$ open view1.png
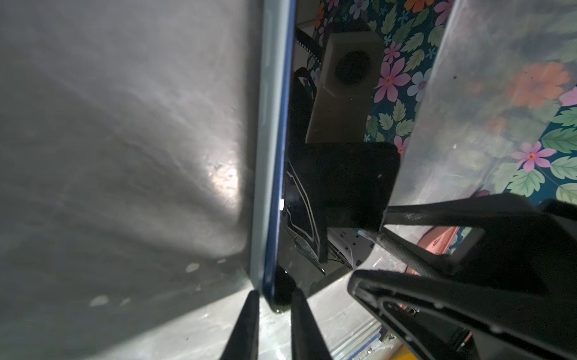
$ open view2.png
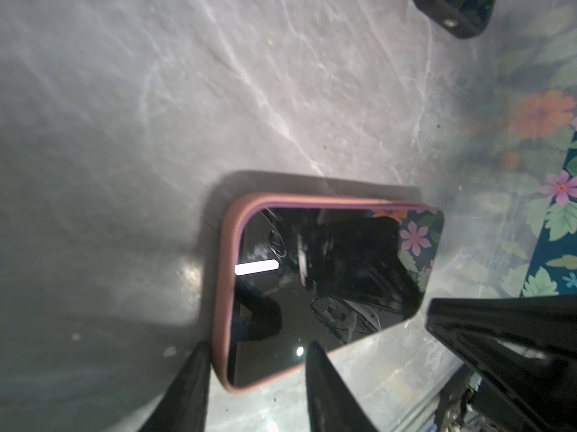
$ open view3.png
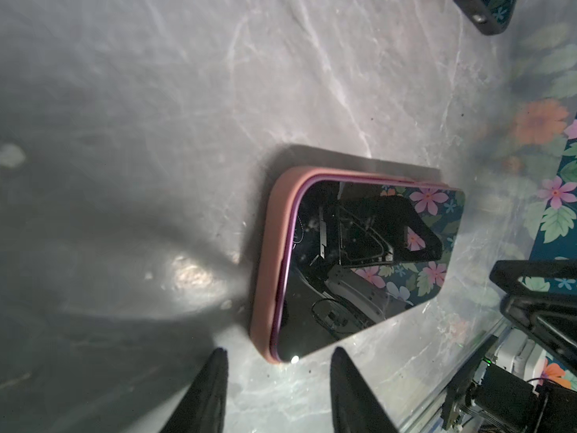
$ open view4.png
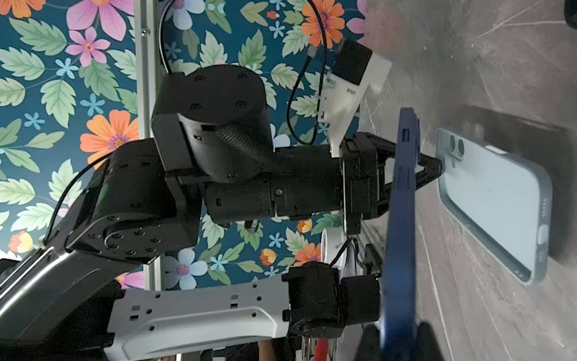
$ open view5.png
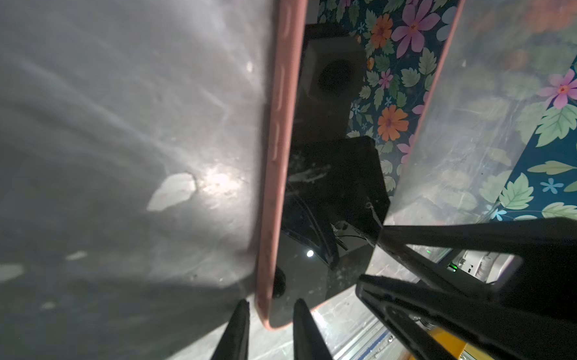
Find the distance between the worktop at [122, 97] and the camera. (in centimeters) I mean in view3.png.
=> Seen from the camera, the worktop at [122, 97] lies at a depth of 6.1 cm.
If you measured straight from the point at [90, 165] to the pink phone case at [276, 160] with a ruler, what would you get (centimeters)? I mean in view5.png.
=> The point at [90, 165] and the pink phone case at [276, 160] are 4.7 cm apart.
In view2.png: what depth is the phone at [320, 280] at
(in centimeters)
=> The camera depth at the phone at [320, 280] is 11.1 cm.
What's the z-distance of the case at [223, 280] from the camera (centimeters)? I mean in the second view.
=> The camera is separated from the case at [223, 280] by 8.5 cm.
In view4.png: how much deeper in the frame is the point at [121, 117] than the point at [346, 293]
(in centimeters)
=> The point at [121, 117] sits deeper in the scene than the point at [346, 293], by 26.1 cm.
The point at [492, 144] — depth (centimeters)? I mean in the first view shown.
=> The camera depth at the point at [492, 144] is 25.8 cm.
